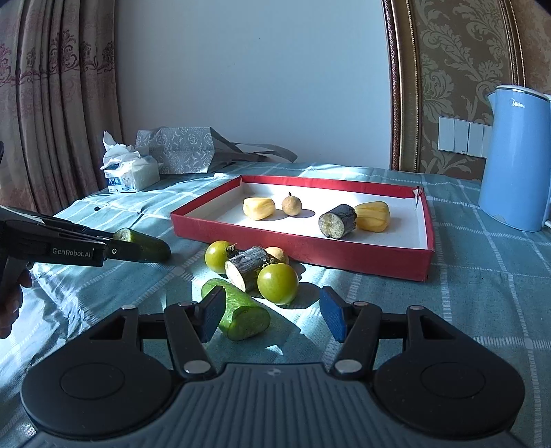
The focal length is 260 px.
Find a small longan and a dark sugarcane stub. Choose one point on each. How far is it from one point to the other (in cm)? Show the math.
Small longan: pixel (277, 254), depth ≈ 24.4 cm
Dark sugarcane stub: pixel (338, 221), depth ≈ 28.6 cm
Difference in the image plane ≈ 7.6 cm
Depth difference = 28.6 - 24.4 = 4.2 cm
Total distance = √(difference in the image plane² + depth difference²) = √(7.6² + 4.2²) = 8.7 cm
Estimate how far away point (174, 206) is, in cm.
44.8
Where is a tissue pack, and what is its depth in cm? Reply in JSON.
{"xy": [129, 174], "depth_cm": 55.1}
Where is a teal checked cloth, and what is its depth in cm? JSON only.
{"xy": [482, 293], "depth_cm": 18.3}
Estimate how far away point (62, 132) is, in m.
0.775
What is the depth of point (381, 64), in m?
0.570
